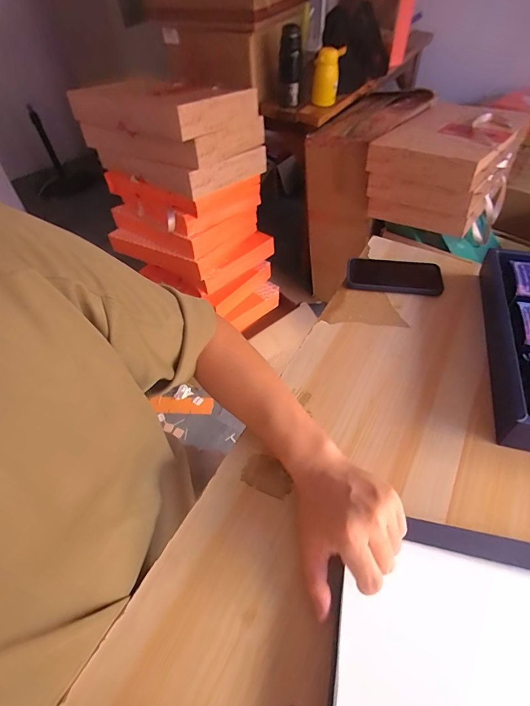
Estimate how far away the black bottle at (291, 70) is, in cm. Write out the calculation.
Opposite edges: (291, 23), (289, 107)
Physical size across the line of sight: about 26.4 cm
Size in pixels = sqrt((291 - 289)^2 + (107 - 23)^2) = 84 px
Focal length: about 380 px
Distance from the camera = focal length * physical size / size in pixels = 380 * 26.4 / 84 = 119.4 cm
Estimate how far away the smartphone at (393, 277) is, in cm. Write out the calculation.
Opposite edges: (346, 273), (443, 281)
Physical size across the line of sight: about 17.3 cm
Size in pixels = sqrt((443 - 346)^2 + (281 - 273)^2) = 97 px
Distance from the camera = focal length * physical size / size in pixels = 380 * 17.3 / 97 = 67.8 cm
